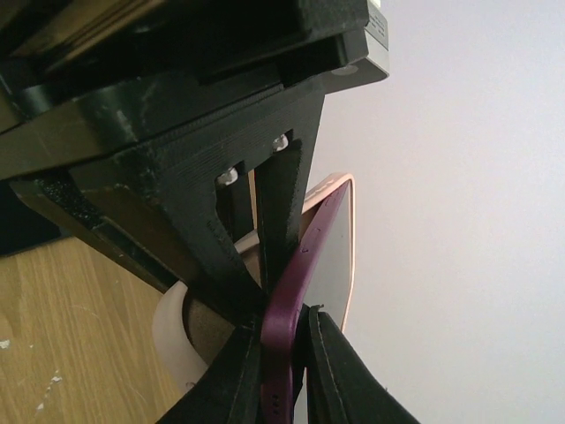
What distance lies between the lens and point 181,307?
81mm

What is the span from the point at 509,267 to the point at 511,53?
0.832 feet

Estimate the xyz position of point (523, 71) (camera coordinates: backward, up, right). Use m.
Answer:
(-0.392, 0.162, 0.274)

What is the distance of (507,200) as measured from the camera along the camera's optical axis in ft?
1.362

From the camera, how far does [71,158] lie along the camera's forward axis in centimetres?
5.8

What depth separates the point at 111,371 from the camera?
0.286 m

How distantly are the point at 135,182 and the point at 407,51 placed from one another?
492 mm

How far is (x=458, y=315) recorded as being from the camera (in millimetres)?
463

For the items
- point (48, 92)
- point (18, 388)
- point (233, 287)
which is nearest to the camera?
point (48, 92)

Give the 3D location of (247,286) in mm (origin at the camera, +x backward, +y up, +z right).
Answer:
(-90, -19, -9)

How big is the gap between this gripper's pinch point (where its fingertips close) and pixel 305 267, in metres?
0.019

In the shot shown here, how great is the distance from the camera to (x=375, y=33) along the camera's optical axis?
12.3 cm

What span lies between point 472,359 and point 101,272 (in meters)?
0.466

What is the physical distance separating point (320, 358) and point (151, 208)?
0.142 ft

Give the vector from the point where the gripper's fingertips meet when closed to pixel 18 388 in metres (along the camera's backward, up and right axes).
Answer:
(-0.140, -0.087, -0.183)

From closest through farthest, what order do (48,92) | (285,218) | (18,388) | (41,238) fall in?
1. (48,92)
2. (285,218)
3. (18,388)
4. (41,238)

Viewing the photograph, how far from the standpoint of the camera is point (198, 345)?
0.083 metres

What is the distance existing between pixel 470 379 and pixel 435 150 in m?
0.313

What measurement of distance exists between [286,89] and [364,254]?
1.537ft

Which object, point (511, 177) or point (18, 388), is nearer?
point (18, 388)

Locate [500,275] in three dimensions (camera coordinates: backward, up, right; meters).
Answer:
(-0.429, -0.078, 0.271)

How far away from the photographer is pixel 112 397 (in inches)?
11.00

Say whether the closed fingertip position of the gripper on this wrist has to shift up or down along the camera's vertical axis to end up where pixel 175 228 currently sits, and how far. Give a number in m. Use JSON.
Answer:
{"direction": "up", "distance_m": 0.030}

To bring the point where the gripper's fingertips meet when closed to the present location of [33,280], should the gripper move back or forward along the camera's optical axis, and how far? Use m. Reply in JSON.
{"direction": "forward", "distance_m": 0.167}

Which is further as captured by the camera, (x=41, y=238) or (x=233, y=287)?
(x=41, y=238)

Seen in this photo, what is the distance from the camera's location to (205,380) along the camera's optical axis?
6.2cm

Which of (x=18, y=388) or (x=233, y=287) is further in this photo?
(x=18, y=388)
